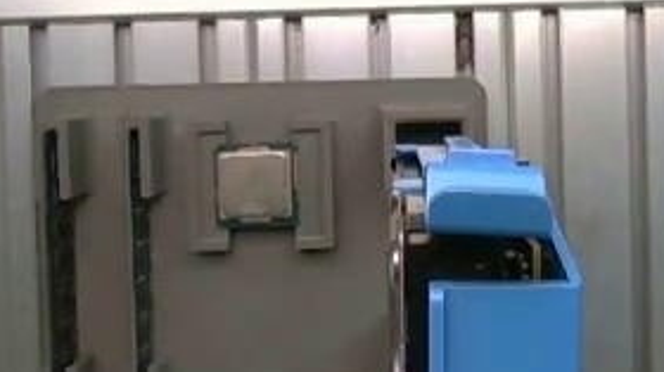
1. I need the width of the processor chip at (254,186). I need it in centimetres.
3.4
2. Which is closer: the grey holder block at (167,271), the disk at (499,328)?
disk
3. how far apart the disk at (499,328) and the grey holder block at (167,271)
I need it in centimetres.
34.4
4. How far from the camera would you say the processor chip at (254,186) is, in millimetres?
420
